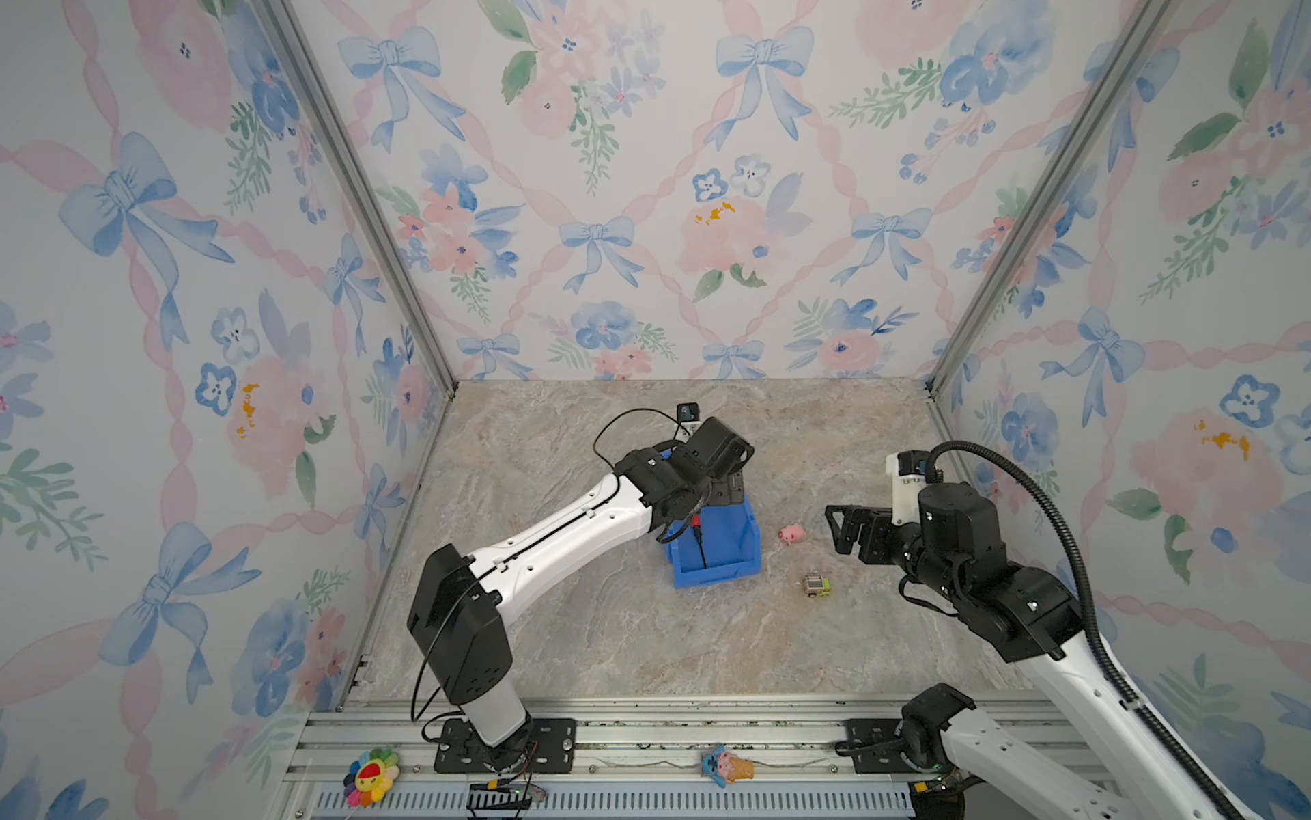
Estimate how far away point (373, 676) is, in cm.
82.3
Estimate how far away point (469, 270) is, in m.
1.031
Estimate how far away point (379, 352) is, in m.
1.000
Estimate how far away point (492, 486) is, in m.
1.047
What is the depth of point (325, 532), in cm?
81.5
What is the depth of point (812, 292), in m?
1.069
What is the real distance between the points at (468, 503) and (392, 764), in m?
0.445
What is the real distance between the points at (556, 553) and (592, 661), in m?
0.444
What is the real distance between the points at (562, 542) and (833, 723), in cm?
58.3
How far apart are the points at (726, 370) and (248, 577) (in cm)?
96.2
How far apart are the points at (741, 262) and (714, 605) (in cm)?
66.0
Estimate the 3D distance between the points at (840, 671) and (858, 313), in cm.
72.2
